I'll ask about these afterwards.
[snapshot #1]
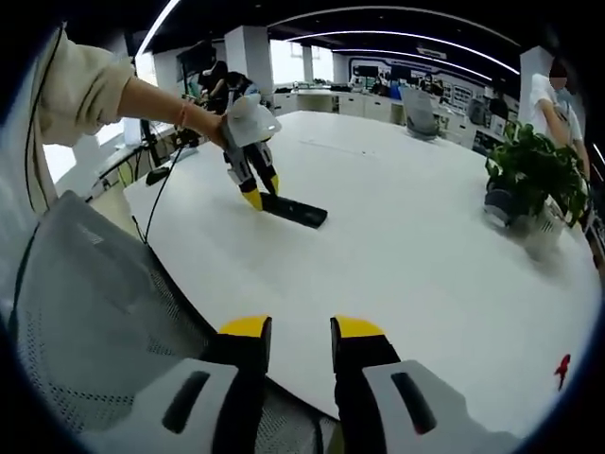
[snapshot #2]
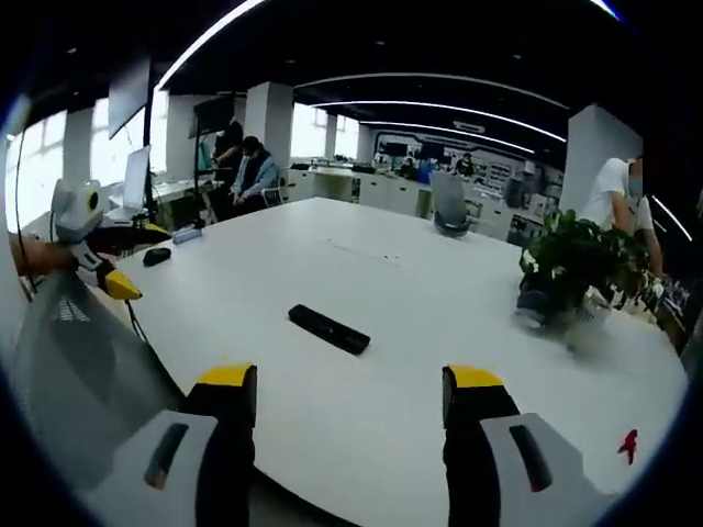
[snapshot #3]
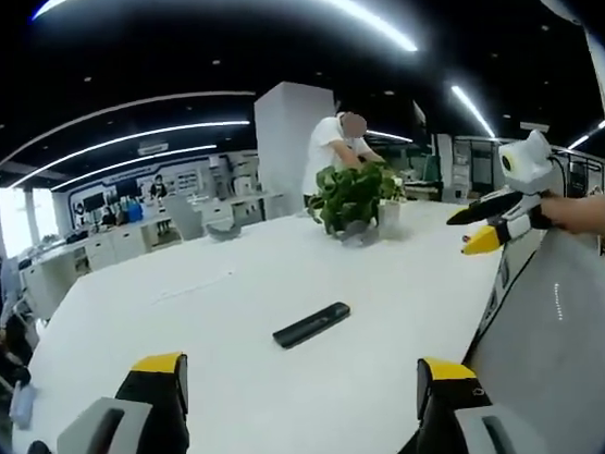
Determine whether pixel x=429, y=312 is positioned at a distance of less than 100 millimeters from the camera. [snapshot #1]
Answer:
No
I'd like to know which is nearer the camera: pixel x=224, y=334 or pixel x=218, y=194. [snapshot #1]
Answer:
Pixel x=224, y=334
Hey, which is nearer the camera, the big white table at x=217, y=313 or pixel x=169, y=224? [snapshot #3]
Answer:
The big white table at x=217, y=313
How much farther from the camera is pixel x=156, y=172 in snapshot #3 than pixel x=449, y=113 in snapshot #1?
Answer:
2610 millimeters
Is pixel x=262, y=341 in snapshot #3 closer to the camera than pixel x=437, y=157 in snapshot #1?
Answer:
Yes
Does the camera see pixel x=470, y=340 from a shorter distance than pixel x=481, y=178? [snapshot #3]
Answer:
Yes
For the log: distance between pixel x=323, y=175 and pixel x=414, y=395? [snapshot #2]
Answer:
3358 millimeters
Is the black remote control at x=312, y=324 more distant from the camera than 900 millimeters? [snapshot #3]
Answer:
No
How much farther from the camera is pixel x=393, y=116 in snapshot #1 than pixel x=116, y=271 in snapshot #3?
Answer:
1425 millimeters
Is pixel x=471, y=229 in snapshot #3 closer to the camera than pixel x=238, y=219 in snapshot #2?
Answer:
Yes
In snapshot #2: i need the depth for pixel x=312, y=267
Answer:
585 millimeters
